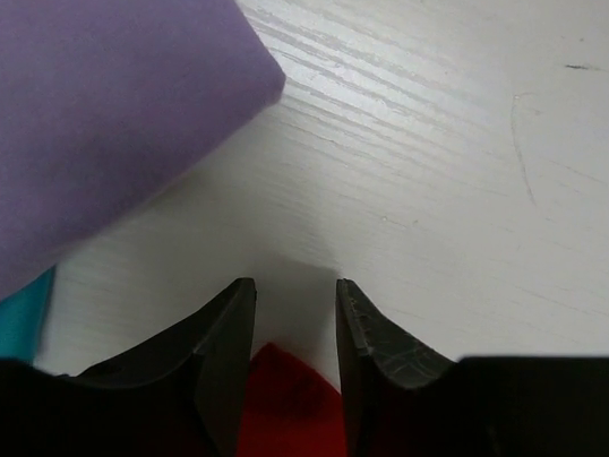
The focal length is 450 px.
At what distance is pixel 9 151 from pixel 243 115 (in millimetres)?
54

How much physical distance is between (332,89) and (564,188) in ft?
0.29

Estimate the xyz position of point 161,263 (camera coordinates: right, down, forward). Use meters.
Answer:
(-0.047, 0.011, 0.145)

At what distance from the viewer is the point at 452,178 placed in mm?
149

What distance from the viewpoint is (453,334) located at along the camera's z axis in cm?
16.6

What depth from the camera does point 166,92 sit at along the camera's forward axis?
106 mm

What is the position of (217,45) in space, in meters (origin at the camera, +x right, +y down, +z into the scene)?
(-0.020, -0.043, 0.105)

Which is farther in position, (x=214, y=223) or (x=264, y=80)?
(x=214, y=223)

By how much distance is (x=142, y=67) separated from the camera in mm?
103

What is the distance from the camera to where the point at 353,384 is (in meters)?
0.08

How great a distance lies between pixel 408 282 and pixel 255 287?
5.4 cm

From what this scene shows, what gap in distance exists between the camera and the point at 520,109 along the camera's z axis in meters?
0.15

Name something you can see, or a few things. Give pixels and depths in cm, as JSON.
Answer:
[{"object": "lavender shirt", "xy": [82, 110], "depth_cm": 10.2}, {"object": "teal shirt", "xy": [1, 327], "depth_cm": 13.0}]

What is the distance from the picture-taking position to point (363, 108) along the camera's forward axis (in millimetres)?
140

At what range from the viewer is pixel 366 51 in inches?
5.32

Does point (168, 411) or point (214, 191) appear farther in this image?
point (214, 191)

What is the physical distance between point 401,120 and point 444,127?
0.049 feet

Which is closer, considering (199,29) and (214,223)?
(199,29)
